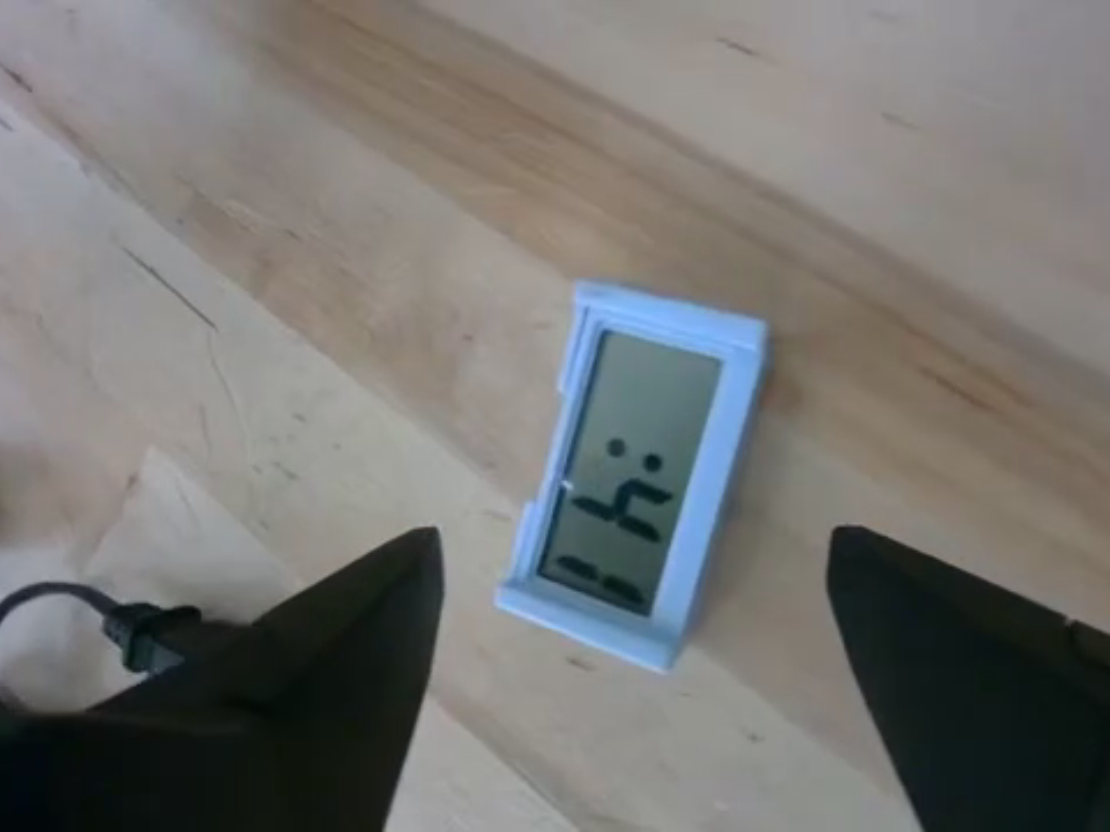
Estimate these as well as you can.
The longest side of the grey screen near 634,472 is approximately 2 inches.
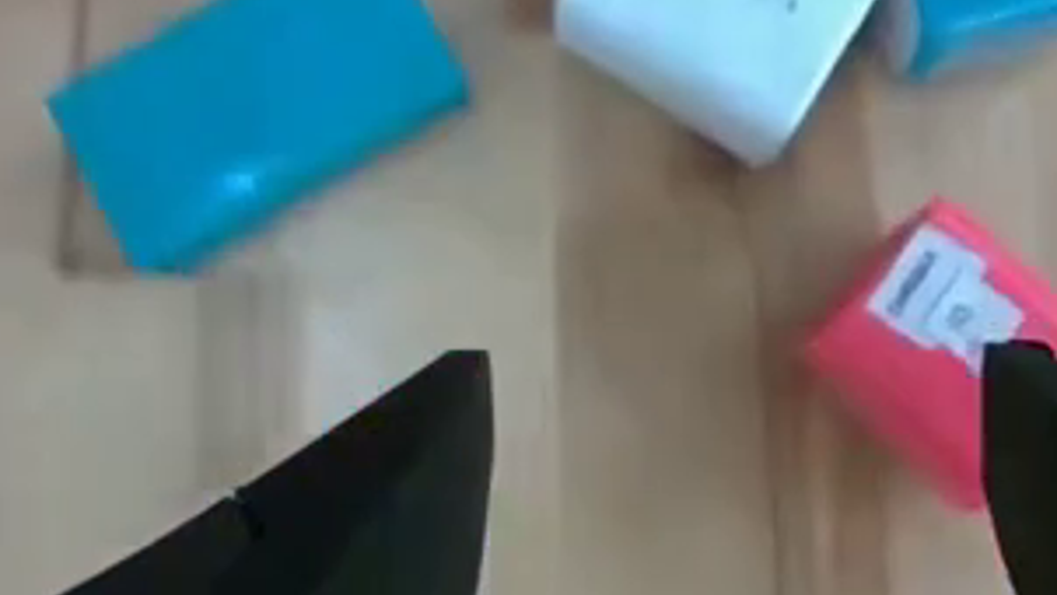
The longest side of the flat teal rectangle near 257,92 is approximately 3 inches.
